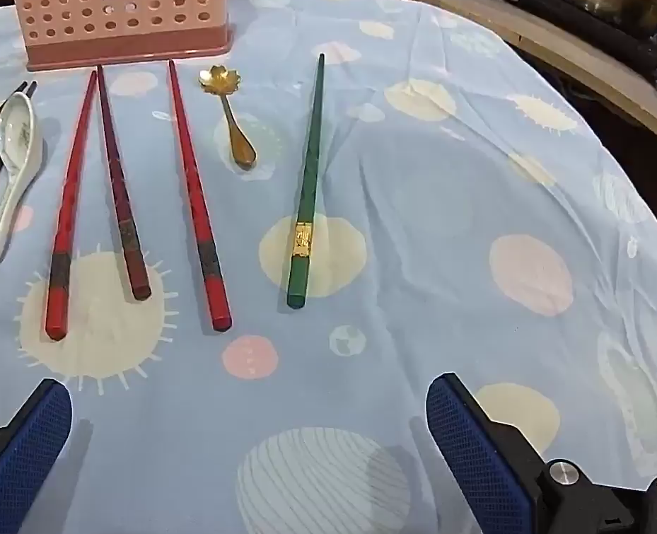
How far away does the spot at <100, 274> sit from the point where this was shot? About 16.2cm from the camera.
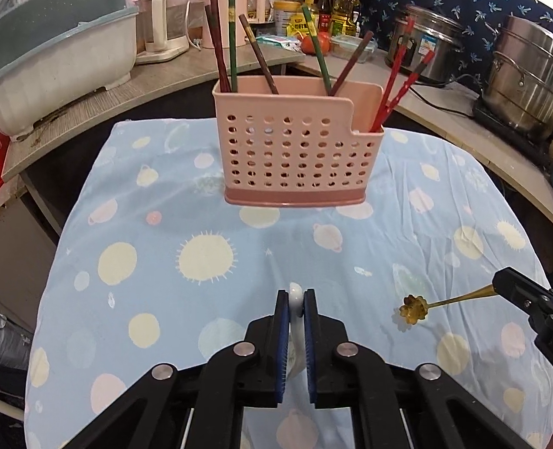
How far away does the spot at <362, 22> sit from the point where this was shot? About 99.1cm from the camera.
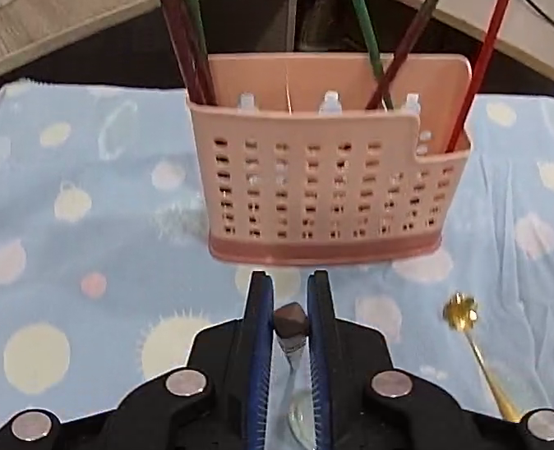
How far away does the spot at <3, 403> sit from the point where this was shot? About 30.4cm from the camera.
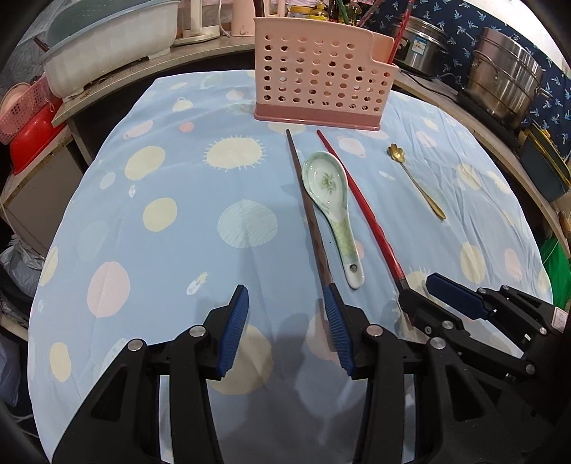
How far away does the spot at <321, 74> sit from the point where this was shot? About 21.5cm from the camera.
